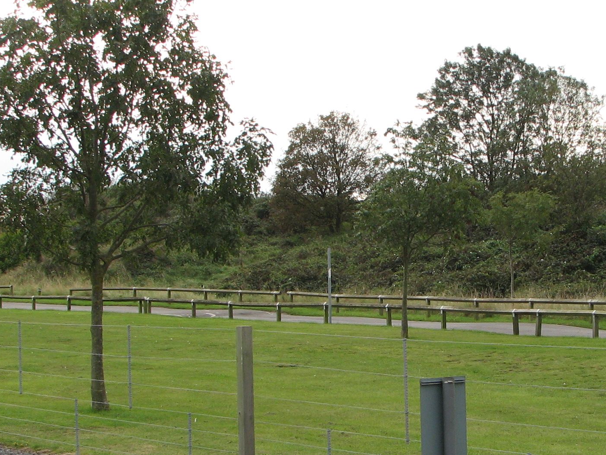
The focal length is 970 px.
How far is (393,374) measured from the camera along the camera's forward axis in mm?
19253

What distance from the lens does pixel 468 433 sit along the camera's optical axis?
14302 millimetres

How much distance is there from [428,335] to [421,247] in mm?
2500

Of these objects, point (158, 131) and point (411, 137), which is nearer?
point (158, 131)

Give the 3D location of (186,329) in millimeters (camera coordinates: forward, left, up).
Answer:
(30109, 3528, -3124)

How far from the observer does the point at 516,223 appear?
1379 inches

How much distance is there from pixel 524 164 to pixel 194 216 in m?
41.4

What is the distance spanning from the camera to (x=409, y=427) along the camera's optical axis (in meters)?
13.6

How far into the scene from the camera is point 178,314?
3656cm

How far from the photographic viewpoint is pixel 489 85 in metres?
61.4

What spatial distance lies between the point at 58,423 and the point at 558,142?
38.4 metres

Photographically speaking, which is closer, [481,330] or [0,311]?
[481,330]

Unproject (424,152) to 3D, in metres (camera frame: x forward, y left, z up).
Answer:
(24.86, -3.12, 1.93)

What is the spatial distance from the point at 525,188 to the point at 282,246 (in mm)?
16842

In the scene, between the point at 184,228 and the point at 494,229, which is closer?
the point at 184,228

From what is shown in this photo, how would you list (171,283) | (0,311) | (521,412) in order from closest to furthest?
(521,412) → (0,311) → (171,283)

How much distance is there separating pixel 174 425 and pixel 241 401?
440cm

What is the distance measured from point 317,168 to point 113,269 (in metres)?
16.0

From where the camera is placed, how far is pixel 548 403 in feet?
51.1

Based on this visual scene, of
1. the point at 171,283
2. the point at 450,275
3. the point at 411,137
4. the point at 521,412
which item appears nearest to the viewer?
the point at 521,412

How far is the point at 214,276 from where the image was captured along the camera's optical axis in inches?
2285

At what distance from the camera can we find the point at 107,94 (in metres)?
16.3

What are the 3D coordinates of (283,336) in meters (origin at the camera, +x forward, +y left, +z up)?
(26.69, 0.52, -2.99)
